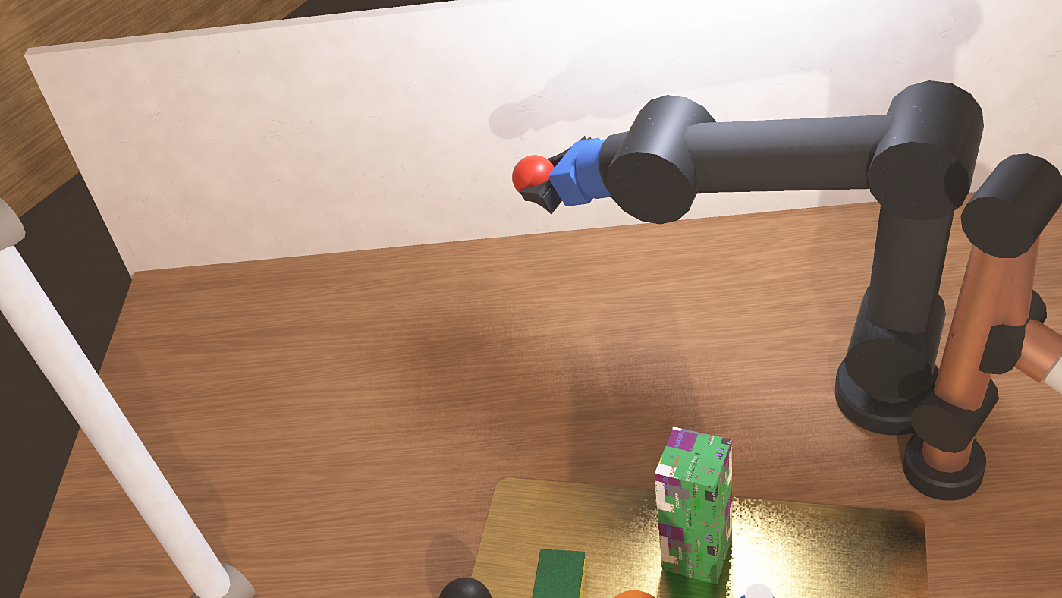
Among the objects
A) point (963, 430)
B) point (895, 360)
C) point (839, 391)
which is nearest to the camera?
point (963, 430)

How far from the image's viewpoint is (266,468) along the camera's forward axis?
167.7 cm

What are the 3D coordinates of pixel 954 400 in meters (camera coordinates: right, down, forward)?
(0.501, 0.120, 1.399)

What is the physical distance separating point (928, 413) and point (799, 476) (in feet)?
0.68

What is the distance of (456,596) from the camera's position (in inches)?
55.51

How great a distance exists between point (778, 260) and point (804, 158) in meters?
0.52

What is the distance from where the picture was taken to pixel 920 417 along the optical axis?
1437 millimetres

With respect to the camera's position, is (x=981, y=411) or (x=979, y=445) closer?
(x=981, y=411)

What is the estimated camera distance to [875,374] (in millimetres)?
1531

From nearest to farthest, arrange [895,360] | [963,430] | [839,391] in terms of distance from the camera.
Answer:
1. [963,430]
2. [895,360]
3. [839,391]

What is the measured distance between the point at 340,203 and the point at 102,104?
39.2 cm

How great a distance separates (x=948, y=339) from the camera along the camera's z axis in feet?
4.48

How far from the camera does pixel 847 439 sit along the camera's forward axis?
5.217ft

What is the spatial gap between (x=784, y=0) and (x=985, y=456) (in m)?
0.68

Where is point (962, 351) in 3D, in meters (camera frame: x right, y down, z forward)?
(0.490, 0.060, 1.343)

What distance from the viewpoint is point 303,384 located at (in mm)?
1788

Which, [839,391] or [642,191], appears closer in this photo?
[642,191]

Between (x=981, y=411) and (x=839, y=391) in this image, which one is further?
(x=839, y=391)

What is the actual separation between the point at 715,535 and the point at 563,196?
0.47m

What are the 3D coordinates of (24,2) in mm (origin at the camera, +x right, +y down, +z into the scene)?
(-1338, -783, 3128)

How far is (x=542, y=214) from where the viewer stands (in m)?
1.95

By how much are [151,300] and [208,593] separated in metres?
0.75

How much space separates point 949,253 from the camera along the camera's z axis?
182.3 cm
